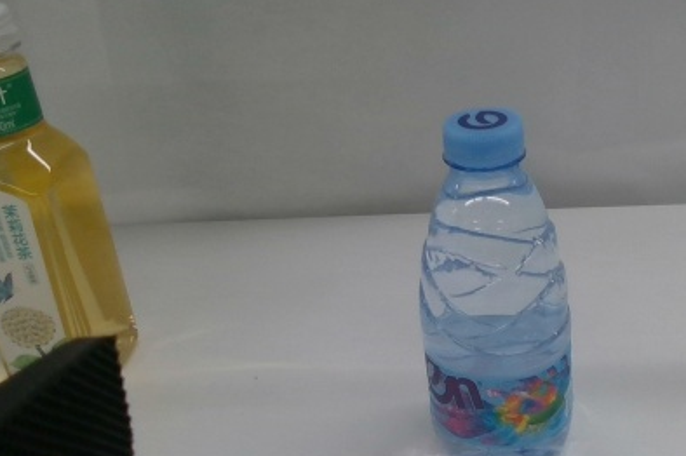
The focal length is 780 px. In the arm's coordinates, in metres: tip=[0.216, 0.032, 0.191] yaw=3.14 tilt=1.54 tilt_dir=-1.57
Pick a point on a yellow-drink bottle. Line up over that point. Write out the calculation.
Yellow-drink bottle: pixel (26, 195)
Spot straight below the gripper: below the image
Error right in the image ≈ -0.199 m
Error up in the image ≈ 0.247 m
Image right, in the arm's axes = (cos(yaw), sin(yaw)) = (cos(3.14), sin(3.14)) = (-1.000, 0.002)
Image up, in the arm's axes = (-sin(yaw), cos(yaw)) = (-0.002, -1.000)
Move = error right × image right + error up × image up = -0.199 × (-1.000, 0.002) + 0.247 × (-0.002, -1.000) = (0.199, -0.247) m
Target = tip + move = (0.216, 0.032) + (0.199, -0.247) = (0.415, -0.215) m
Distance to move = √(0.199² + (-0.247)²) = 0.317 m
Lined up to begin with (within 0.02 m)? 0.317 ≥ 0.02, so no
